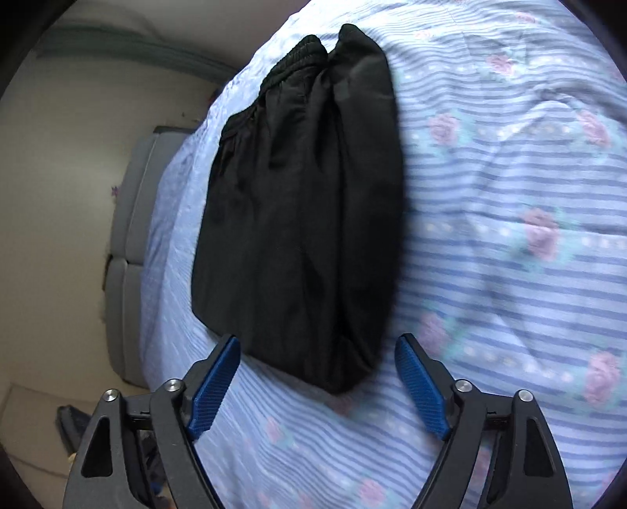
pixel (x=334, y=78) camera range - 14.2 centimeters
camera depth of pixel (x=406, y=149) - 11.4 centimeters
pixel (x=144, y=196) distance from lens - 120.7 centimeters
